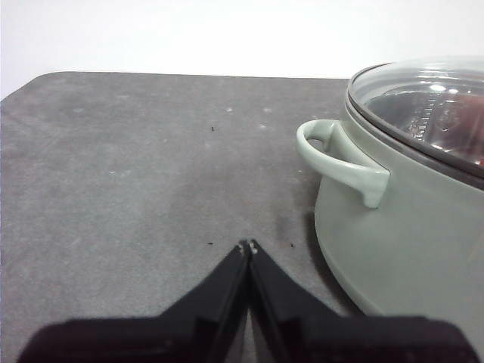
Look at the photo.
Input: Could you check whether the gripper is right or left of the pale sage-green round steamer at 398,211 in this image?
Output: left
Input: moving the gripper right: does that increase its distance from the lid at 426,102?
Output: No
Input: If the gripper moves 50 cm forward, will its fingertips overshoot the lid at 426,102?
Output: Yes
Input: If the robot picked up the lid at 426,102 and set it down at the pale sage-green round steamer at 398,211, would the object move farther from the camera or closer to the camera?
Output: closer
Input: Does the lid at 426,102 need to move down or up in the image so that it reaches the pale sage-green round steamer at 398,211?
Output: down
